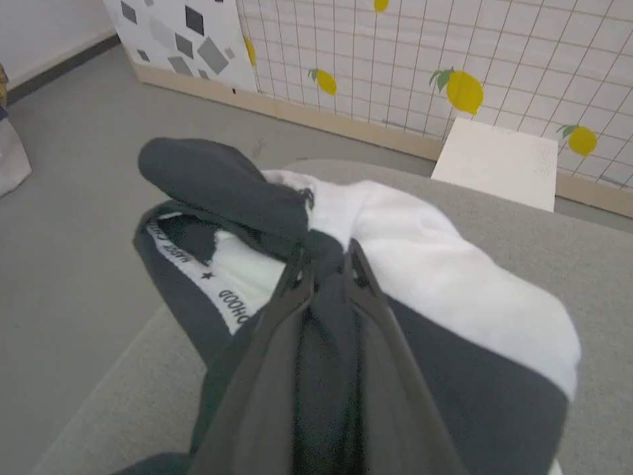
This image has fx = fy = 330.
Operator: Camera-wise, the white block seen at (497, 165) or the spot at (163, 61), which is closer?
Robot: the white block seen at (497, 165)
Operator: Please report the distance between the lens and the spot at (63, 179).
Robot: approximately 37.8 in
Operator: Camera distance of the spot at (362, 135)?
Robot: approximately 37.3 in
